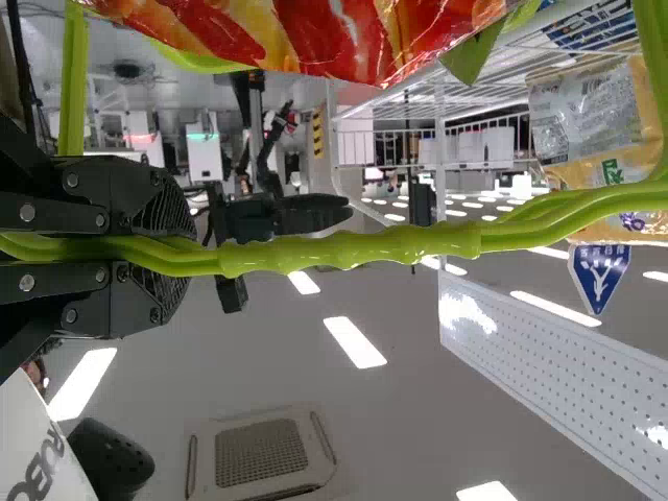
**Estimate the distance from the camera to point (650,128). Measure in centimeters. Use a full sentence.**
The depth at point (650,128) is 42.3 centimetres.

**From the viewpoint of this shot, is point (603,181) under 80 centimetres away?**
yes

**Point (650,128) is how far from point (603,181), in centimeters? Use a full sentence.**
The actual distance between point (603,181) and point (650,128) is close to 7.0 centimetres.

